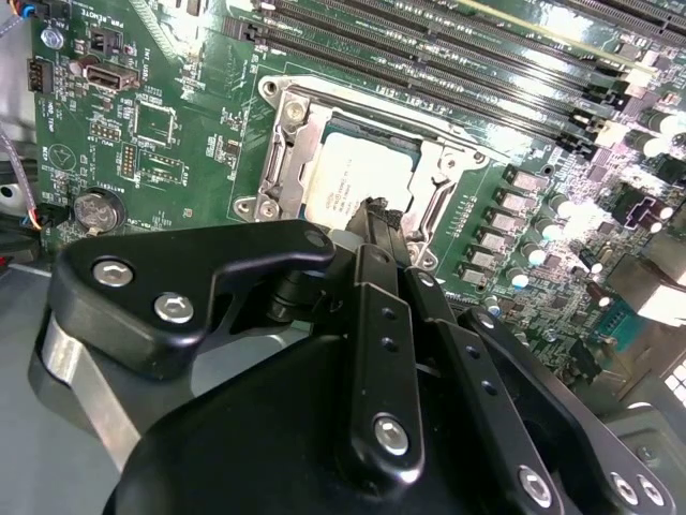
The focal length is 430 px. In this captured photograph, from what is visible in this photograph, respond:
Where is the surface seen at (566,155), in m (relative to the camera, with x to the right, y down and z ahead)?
(0.098, -0.044, 0.184)

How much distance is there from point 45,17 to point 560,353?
0.287m

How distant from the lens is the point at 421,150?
0.178m

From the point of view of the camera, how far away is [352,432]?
0.205ft

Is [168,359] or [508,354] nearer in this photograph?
[168,359]

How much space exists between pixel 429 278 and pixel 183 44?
13.3 cm

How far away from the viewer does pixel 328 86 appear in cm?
17.2

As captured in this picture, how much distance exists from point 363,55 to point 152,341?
0.458 ft

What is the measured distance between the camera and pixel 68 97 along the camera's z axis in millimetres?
179

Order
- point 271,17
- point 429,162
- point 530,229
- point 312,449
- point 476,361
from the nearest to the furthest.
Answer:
point 312,449, point 476,361, point 271,17, point 429,162, point 530,229

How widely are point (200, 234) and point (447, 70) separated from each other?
124mm

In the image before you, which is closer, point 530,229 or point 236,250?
point 236,250

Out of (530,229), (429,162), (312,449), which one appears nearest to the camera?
(312,449)

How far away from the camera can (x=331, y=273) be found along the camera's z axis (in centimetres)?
11.4

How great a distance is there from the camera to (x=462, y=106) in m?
0.173

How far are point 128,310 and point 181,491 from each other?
0.030 m

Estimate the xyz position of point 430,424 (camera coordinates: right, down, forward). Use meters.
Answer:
(0.017, 0.032, 0.080)

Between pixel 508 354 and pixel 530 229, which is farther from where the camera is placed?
pixel 530 229

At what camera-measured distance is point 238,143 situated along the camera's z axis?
0.186 metres

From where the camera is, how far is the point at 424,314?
106 millimetres

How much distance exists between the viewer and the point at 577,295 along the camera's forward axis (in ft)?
0.722

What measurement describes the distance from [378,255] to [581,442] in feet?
0.220

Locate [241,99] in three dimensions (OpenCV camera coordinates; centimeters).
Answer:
(-4.2, -6.5, 17.6)
